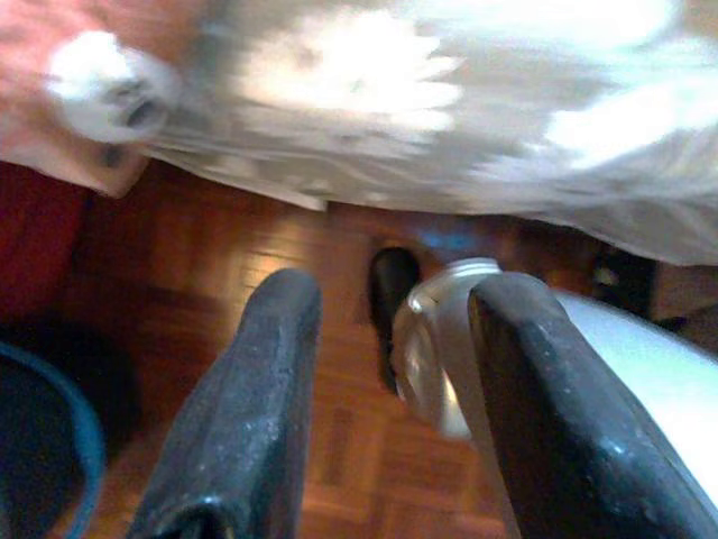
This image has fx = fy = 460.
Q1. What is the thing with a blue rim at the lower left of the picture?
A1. A dark round container, perhaps a bin

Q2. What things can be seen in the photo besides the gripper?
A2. Flower-patterned cloth, shiny silver object, dark blue-rimmed container, small white object, wooden floor

Q3. Does the gap between the lens and the reddish-brown parquet floor at pixel 224,292 exceed 2 m?
A3. No

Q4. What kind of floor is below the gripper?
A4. Reddish-brown wooden parquet

